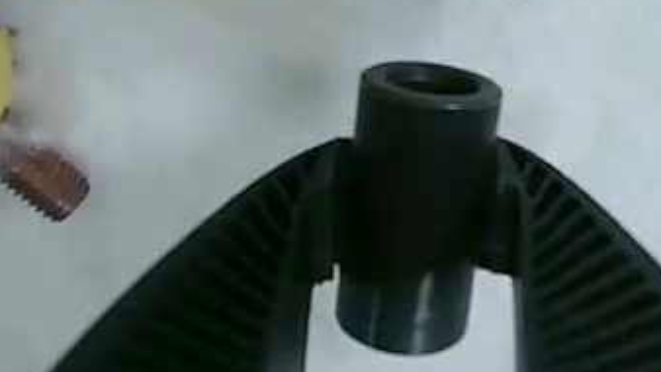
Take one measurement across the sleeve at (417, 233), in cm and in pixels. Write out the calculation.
Actual size ~ 4.2 cm
Edge pixels: (417, 63), (417, 355)
Size in pixels = 355 - 63 = 292 px
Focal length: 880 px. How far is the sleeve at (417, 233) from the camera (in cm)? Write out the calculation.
Depth = focal length * actual size / size in pixels = 880 * 4.2 / 292 = 12.7 cm
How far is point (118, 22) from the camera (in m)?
0.15
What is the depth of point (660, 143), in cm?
15.8
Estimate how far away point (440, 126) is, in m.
0.12
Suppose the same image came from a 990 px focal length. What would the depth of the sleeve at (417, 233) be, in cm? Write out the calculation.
Depth = focal length * actual size / size in pixels = 990 * 4.2 / 292 = 14.2 cm
